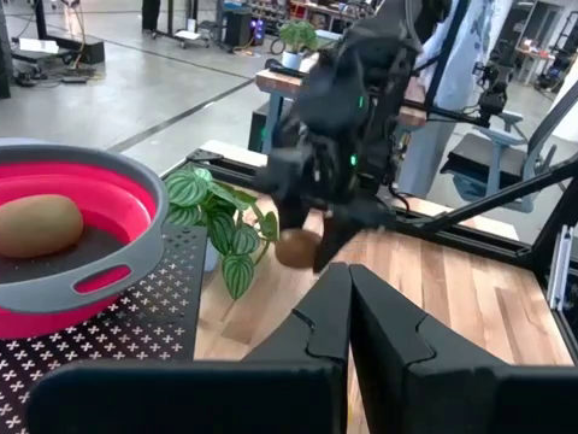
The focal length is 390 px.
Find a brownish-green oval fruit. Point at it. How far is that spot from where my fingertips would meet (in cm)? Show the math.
Where the fingertips would meet: at (348, 288), depth ≈ 11.0 cm
Brownish-green oval fruit: at (35, 224), depth ≈ 31.8 cm
Ahead = object depth − fingertip depth = 31.8 − 11.0 = 20.8 cm
Right of the fingertips ≈ -23.8 cm
Down from the fingertips ≈ -1.5 cm
Straight-line distance = √(ahead² + right² + down²) = √(20.8² + (-23.8)² + (-1.5)²) = 31.6 cm
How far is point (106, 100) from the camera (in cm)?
331.4
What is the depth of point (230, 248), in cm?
51.1
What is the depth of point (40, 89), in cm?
324.4
